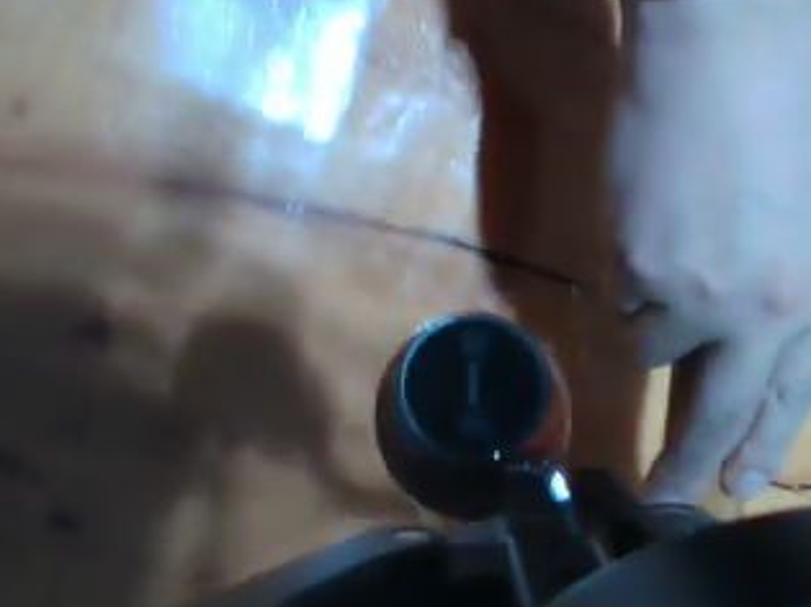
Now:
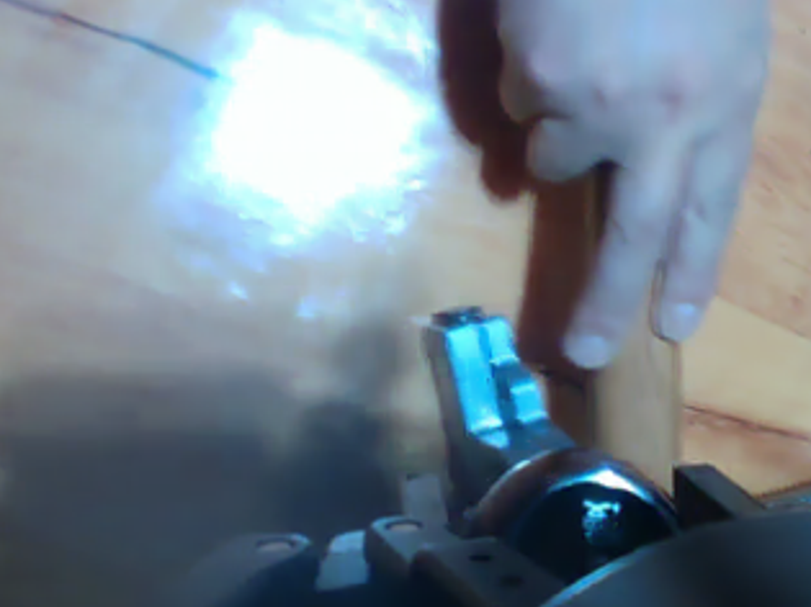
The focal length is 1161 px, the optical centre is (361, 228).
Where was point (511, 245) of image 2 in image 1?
hidden
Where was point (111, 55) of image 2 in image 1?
[420, 254]
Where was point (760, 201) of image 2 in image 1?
out of view
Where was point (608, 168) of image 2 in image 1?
moved
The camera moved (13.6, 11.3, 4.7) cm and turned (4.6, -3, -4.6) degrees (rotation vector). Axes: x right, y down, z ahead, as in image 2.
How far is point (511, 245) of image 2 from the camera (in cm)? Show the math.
Same point in image 1: hidden, so can't triangulate
Estimated depth ≈ 43.9 cm
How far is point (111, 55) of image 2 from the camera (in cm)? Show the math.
Same point in image 1: (420, 254)
Lens distortion: small
With the camera's turn undone = (420, 254) rotated by (-4.6, 3, 4.6) degrees = (476, 355)
Disparity in x = 476 - 111 = 365 px
Pixels from centre = 476 - 361 = 115 px
Depth = (focal length * move right - pixels from centre * move ahead) / disparity = (1161 * 13.6 - 115 * 4.7) / 365 = (15789.6 - 540.5) / 365 = 15249.1 / 365 = 41.8 cm
